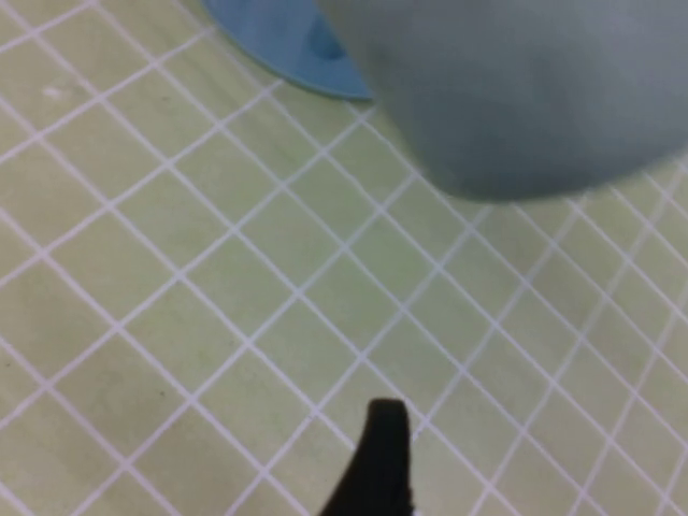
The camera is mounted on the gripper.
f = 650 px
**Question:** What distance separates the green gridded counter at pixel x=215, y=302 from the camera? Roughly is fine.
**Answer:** The camera is 0.33 metres from the green gridded counter at pixel x=215, y=302.

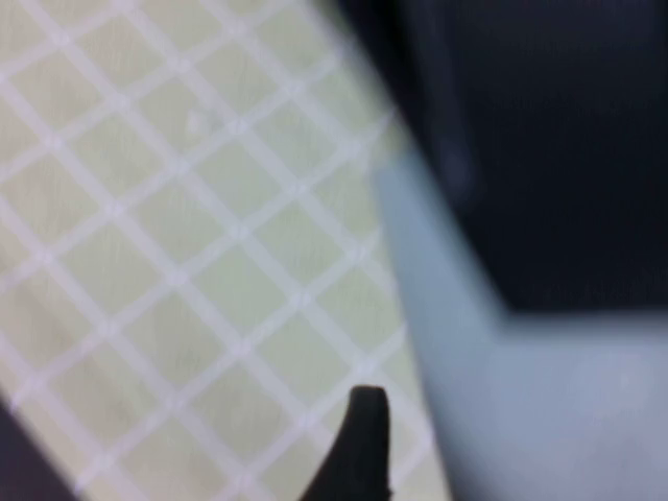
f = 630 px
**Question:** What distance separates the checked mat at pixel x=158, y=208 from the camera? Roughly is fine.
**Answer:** The camera is 0.33 metres from the checked mat at pixel x=158, y=208.

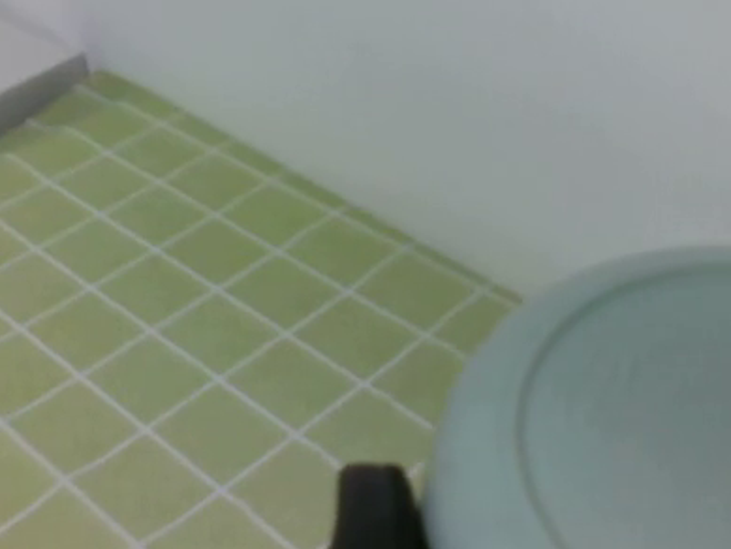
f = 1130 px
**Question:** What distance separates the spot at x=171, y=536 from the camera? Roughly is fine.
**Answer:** The camera is 0.44 metres from the spot at x=171, y=536.

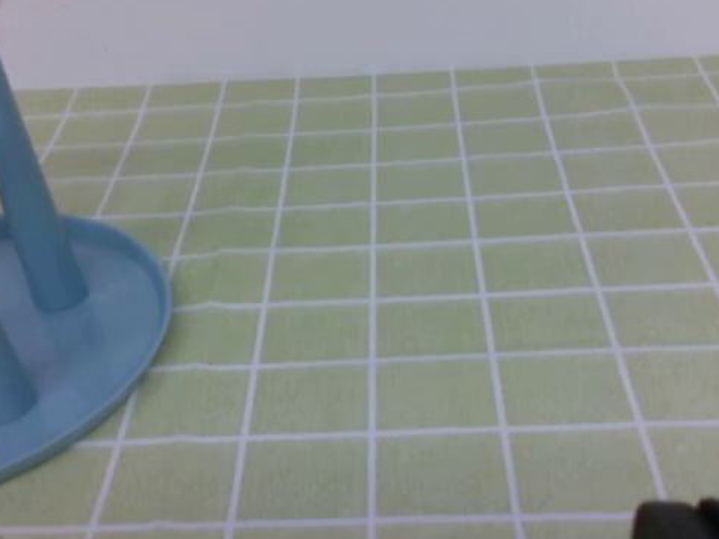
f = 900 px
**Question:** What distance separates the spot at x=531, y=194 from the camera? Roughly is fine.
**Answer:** The camera is 0.45 metres from the spot at x=531, y=194.

